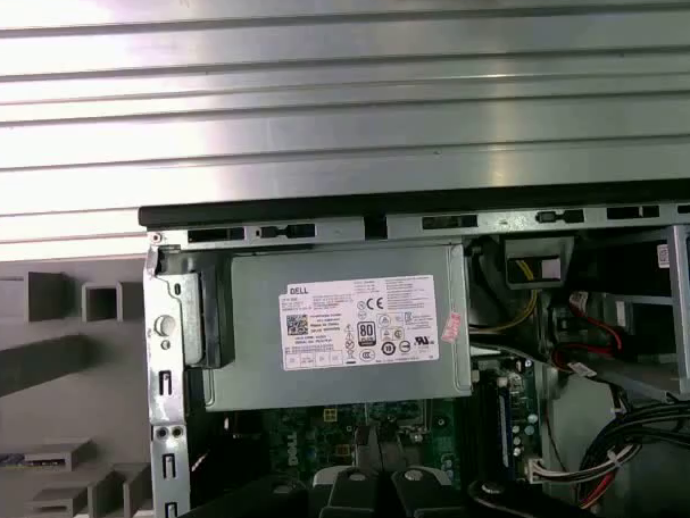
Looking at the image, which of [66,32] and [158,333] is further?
[66,32]

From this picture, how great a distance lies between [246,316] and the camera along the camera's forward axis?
221 mm

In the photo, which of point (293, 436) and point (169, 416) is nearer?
point (169, 416)

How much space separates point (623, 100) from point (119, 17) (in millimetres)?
447

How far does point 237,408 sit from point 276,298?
0.058 metres

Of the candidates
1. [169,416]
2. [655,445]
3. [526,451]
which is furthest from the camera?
[655,445]

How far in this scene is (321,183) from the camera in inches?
15.21

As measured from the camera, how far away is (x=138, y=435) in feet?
1.208

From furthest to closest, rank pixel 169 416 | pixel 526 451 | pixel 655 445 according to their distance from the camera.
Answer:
pixel 655 445 > pixel 526 451 > pixel 169 416

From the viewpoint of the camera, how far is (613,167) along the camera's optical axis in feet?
1.273

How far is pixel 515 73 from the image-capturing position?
393mm

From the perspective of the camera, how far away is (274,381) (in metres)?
0.221

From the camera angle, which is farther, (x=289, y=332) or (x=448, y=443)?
(x=448, y=443)

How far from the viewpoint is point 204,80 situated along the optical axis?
0.391 meters

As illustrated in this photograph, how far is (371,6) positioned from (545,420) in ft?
1.263

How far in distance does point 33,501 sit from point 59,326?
0.134m

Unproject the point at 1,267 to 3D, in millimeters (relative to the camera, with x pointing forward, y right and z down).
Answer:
(376, -287, 7)

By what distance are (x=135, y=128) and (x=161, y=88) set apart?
1.65 inches

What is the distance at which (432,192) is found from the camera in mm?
217

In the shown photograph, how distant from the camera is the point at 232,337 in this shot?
8.66 inches

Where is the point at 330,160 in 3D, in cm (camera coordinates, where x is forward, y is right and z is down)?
(38.8, -1.3, -8.4)

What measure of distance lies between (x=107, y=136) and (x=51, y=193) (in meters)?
0.068

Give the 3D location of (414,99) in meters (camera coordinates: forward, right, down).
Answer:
(0.391, 0.060, -0.139)
